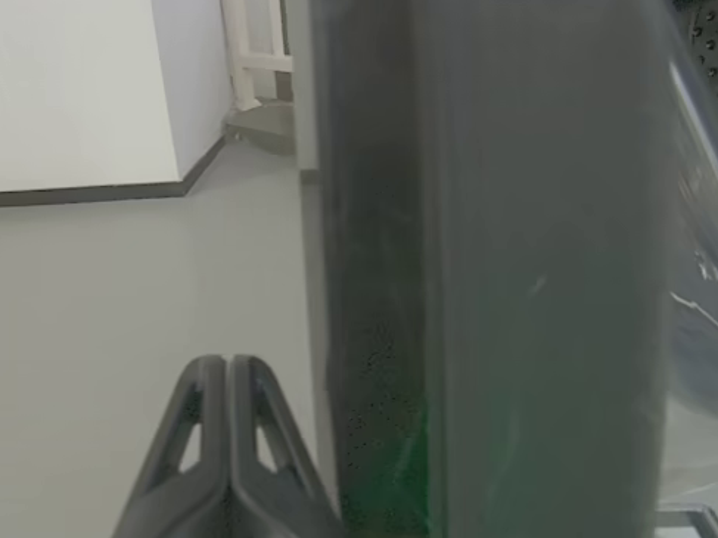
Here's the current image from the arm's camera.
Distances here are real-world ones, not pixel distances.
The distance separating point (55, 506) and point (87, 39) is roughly 1.18 m.
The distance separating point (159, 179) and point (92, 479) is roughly 1.08 m.
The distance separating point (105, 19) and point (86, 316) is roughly 0.73 m.
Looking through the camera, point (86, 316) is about 1.32 m away.
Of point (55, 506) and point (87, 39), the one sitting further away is point (87, 39).
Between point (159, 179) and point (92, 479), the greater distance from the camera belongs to point (159, 179).
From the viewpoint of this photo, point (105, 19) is 1.62 m away.
